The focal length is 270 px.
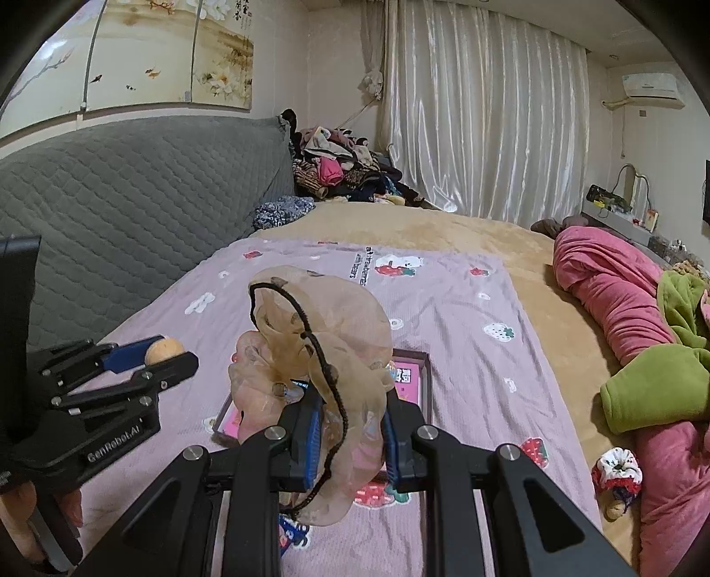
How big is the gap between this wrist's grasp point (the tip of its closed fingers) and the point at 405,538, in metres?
0.25

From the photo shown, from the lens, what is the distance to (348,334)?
0.321ft

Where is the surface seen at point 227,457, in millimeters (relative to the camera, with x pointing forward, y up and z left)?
(66, -43, 37)

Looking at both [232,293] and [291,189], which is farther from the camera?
[291,189]

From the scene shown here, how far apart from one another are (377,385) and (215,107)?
1646 millimetres

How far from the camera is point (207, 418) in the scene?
0.37m

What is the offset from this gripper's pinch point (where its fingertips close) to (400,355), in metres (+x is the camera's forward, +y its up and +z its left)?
(0.346, -0.043, -0.084)

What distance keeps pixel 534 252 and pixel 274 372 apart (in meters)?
1.26

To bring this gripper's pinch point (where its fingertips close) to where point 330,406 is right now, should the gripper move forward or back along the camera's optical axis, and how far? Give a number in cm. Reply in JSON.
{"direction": "back", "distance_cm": 3.9}

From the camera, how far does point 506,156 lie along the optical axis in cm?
195.4

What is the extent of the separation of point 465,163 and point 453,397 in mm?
2348

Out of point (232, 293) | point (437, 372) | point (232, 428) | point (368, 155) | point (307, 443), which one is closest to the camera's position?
point (307, 443)

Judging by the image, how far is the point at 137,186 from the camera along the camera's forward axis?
57.4cm

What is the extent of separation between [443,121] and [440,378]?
2368 millimetres

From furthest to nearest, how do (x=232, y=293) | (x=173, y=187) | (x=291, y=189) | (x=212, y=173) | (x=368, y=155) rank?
(x=368, y=155)
(x=291, y=189)
(x=212, y=173)
(x=173, y=187)
(x=232, y=293)

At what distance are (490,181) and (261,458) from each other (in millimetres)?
2736

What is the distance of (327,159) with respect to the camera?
1.64m

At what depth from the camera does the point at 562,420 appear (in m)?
0.34

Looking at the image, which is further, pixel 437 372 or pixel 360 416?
pixel 437 372

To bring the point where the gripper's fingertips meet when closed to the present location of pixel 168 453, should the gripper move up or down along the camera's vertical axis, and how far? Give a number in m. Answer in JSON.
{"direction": "down", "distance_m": 0.179}

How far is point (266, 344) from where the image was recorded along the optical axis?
0.11 metres

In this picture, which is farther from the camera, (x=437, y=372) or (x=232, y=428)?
(x=437, y=372)

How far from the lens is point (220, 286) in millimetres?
681

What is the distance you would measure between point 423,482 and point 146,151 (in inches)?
40.29

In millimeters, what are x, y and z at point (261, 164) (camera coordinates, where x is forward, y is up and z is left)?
(1237, 768, 484)

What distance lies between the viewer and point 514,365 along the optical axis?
1.500ft

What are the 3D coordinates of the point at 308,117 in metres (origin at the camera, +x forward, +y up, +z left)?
(2.129, 1.863, 0.431)
